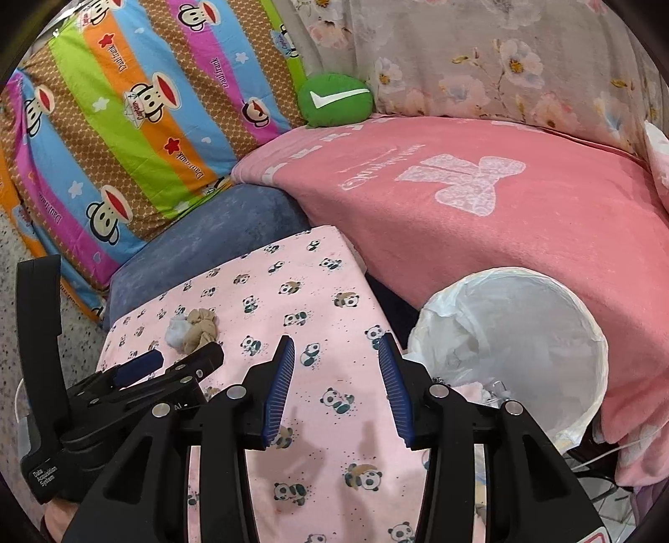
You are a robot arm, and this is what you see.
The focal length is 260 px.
Is the camera more than 100 centimeters away from the spot at 192,258? no
Please report the distance between the lens and the spot at 389,89. Answer in centimeters. About 87.7 centimeters.
What's the range from the camera to the spot at 337,95, in centimeters? Estimated at 97.2 centimeters.
Determine whether the spot at 491,423 is positioned farther from the camera than the spot at 148,335. no
is the spot at 333,67 more distant from the lens than the spot at 384,184 yes
